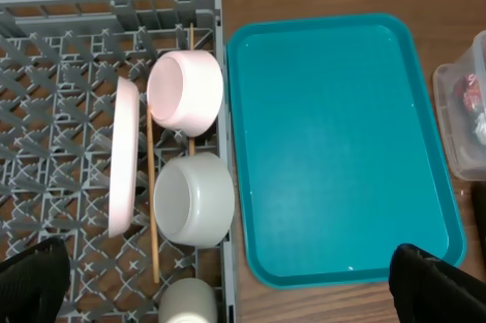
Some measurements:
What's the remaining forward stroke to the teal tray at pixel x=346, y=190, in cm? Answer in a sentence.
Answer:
Projected onto the approach axis, the distance from the fingertips to the teal tray at pixel x=346, y=190 comes to 33.8 cm.
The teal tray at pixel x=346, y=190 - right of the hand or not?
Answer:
yes
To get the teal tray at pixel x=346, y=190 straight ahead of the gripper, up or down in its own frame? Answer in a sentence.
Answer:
To aim directly at the teal tray at pixel x=346, y=190, the end effector must shift, in its own frame, down.
